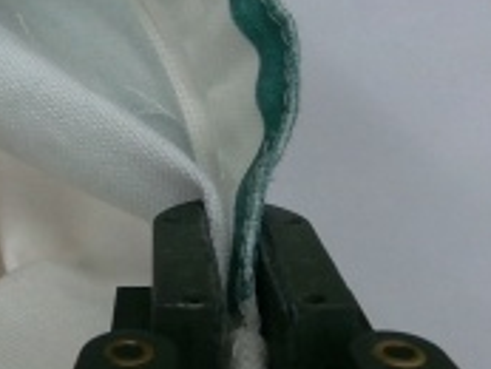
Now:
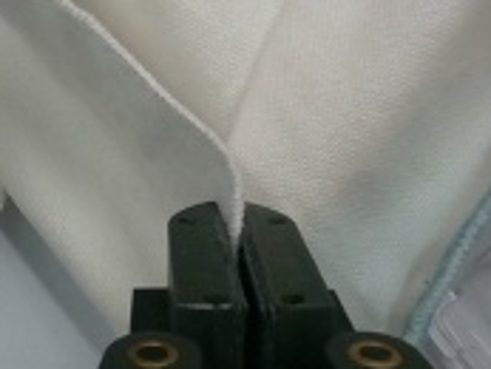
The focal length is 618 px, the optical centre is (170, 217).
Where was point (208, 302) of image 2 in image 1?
on the gripper
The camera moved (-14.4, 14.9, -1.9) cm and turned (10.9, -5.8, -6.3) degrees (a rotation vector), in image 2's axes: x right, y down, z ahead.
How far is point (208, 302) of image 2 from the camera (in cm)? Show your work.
Same point in image 1: it moves with the camera, so can't triangulate
Estimated depth ≈ 7.9 cm
